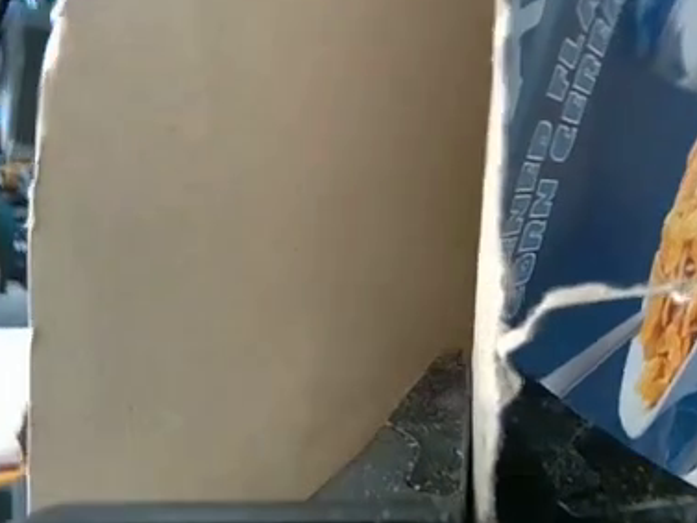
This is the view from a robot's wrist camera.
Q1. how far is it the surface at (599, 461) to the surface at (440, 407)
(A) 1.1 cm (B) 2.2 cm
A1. B

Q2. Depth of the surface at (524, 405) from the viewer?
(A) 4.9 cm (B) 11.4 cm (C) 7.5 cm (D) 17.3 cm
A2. C

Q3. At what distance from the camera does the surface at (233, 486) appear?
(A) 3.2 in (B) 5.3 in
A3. B

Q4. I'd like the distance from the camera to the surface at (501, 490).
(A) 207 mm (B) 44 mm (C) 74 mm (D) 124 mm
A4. C

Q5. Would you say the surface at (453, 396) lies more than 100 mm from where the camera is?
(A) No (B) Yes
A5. A

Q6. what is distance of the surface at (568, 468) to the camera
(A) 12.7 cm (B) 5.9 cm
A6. B

